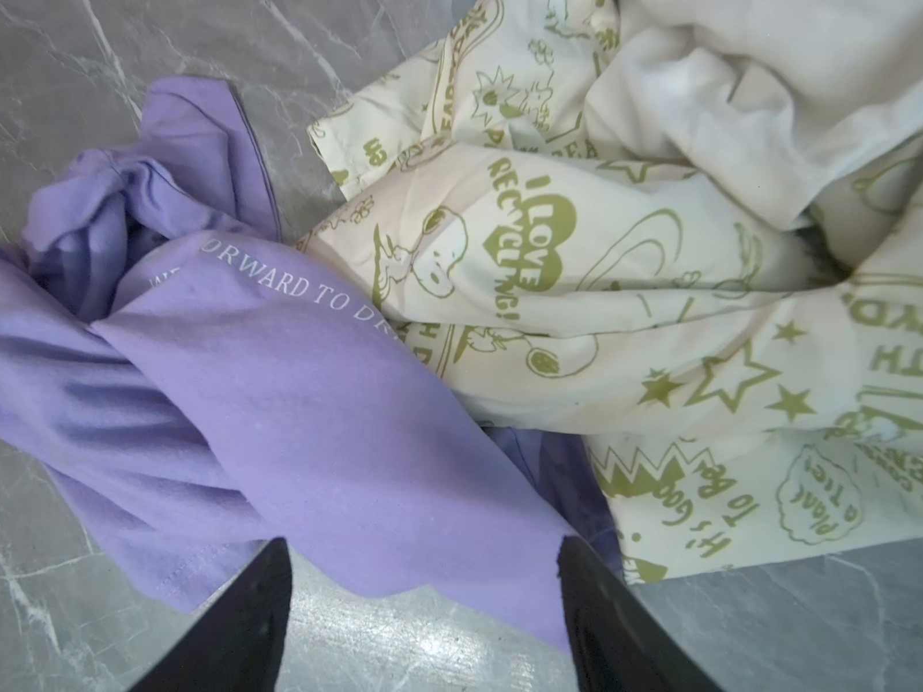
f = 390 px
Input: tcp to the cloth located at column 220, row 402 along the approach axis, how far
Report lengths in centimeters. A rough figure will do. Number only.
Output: 6
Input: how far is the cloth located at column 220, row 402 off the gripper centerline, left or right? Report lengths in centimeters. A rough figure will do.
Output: left 8
